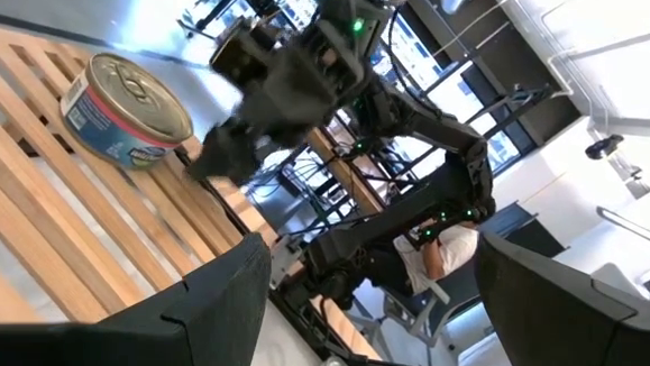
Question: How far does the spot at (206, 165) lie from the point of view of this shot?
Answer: roughly 31 centimeters

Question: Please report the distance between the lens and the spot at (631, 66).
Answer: roughly 307 centimeters

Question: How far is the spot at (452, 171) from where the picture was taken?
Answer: roughly 56 centimeters

